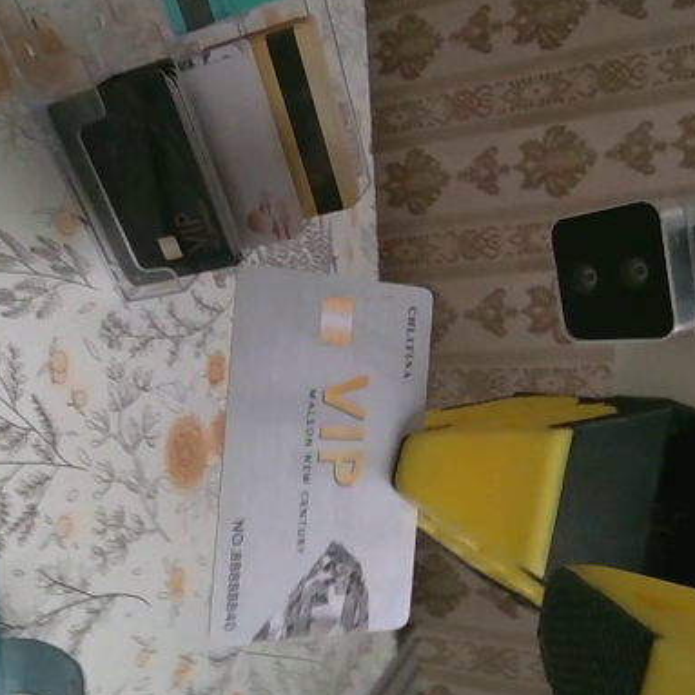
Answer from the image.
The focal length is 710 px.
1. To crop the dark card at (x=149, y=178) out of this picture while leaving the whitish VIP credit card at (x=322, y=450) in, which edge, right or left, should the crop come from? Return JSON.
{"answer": "left"}
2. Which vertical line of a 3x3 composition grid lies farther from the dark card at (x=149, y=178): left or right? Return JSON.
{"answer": "right"}
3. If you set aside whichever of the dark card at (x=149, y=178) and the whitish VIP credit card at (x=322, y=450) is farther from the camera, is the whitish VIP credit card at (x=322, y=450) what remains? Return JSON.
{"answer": "yes"}
